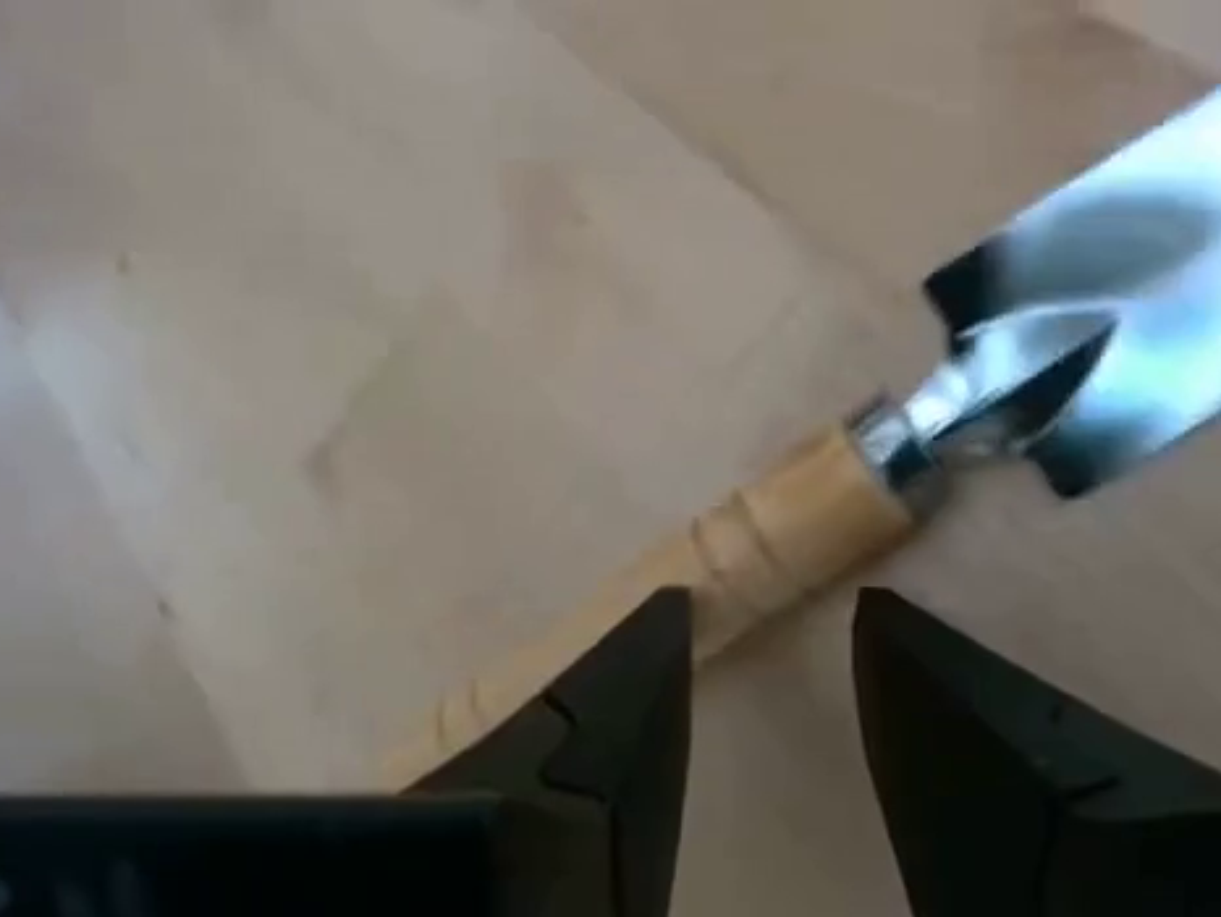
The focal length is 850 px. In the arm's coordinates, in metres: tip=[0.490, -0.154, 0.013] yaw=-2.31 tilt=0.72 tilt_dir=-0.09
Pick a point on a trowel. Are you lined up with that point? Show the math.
Trowel: pixel (813, 512)
Where the gripper would land, going straight down: (767, 620)
Error right in the image ≈ 0.009 m
Error up in the image ≈ 0.012 m
Image right, in the arm's axes = (cos(yaw), sin(yaw)) = (cos(-2.31), sin(-2.31)) = (-0.674, -0.739)
Image up, in the arm's axes = (-sin(yaw), cos(yaw)) = (0.739, -0.674)
Move = error right × image right + error up × image up = 0.009 × (-0.674, -0.739) + 0.012 × (0.739, -0.674) = (0.003, -0.015) m
Goal = tip + move = (0.490, -0.154) + (0.003, -0.015) = (0.493, -0.169) m
Length of the move = √(0.003² + (-0.015)²) = 0.015 m
Lined up (within 0.02 m)? 0.015 < 0.02, so yes
